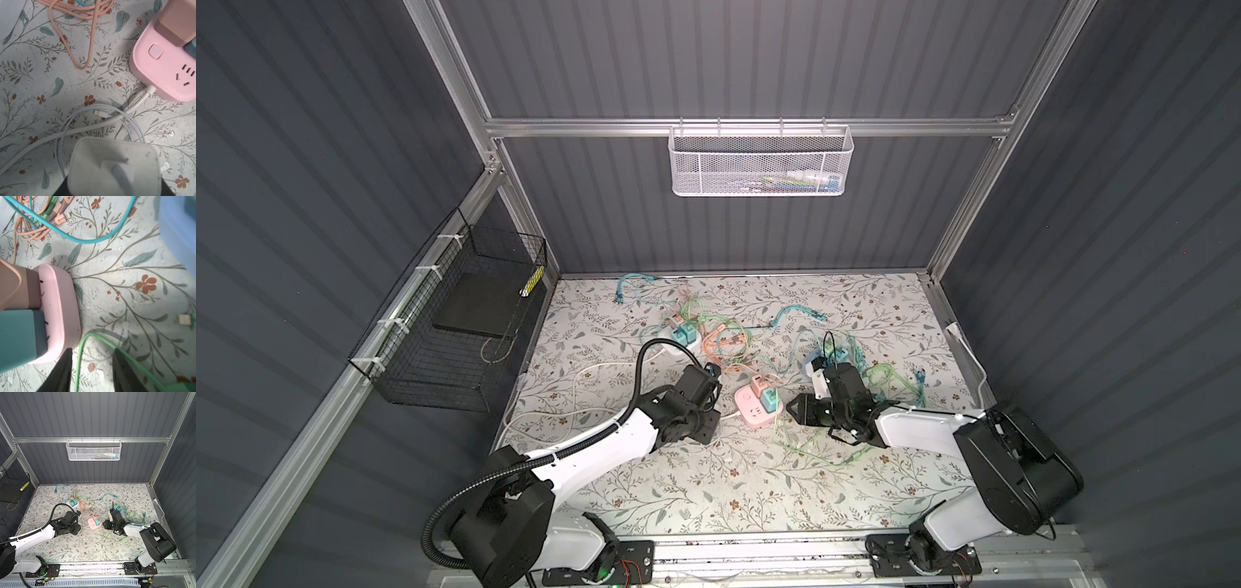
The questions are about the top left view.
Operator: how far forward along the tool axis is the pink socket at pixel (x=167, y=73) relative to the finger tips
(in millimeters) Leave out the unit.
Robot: 68
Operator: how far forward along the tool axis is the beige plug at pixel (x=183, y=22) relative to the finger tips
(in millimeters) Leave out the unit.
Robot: 61
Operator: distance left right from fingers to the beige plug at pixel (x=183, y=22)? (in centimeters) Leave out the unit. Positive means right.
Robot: +6.8
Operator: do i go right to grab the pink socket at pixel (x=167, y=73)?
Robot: yep
